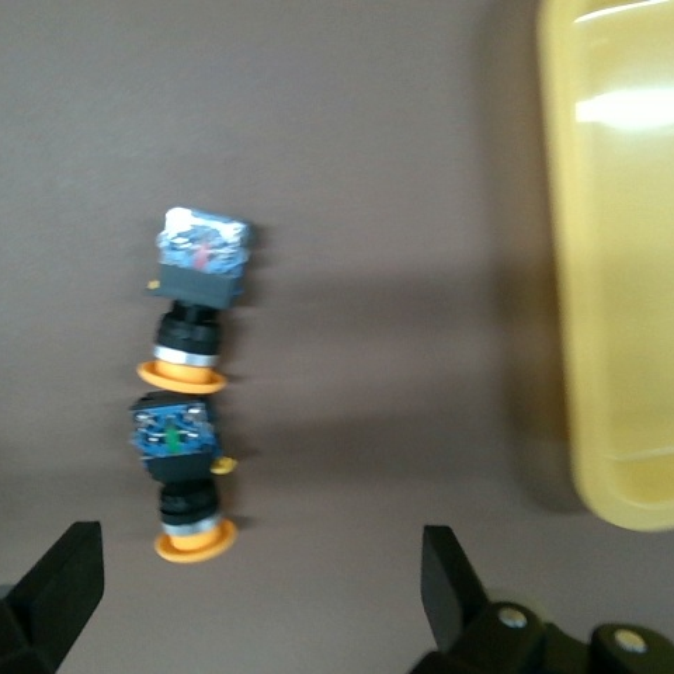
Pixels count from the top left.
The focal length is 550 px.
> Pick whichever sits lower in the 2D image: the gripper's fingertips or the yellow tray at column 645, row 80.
The gripper's fingertips.
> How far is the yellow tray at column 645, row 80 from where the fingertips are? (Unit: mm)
Roughly 258 mm.
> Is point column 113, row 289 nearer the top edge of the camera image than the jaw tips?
Yes.
